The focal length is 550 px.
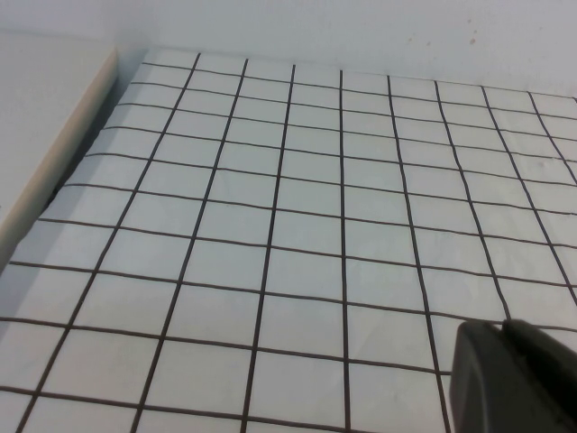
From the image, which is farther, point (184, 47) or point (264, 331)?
point (184, 47)

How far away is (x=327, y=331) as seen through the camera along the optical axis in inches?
13.11

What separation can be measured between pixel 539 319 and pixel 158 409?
250mm

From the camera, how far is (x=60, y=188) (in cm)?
43.7

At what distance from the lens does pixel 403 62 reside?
0.595 metres

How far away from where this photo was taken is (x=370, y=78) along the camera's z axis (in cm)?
60.6

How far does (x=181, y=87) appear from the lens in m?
0.542

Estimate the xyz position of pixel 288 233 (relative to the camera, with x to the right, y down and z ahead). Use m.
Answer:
(0.003, 0.003, 0.396)

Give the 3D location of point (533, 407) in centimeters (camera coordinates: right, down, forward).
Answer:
(3.5, 2.6, 7.9)

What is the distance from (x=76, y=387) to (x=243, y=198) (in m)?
0.184

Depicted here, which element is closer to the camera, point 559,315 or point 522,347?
point 522,347

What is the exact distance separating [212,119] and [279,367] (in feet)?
0.887

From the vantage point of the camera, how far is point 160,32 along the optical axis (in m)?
0.585

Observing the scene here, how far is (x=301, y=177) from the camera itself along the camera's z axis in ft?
1.478

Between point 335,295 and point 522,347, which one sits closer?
point 522,347

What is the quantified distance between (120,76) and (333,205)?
1.047 feet

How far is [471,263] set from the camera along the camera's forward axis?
0.396 meters

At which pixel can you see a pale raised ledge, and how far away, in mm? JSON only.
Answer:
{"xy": [45, 135], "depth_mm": 438}
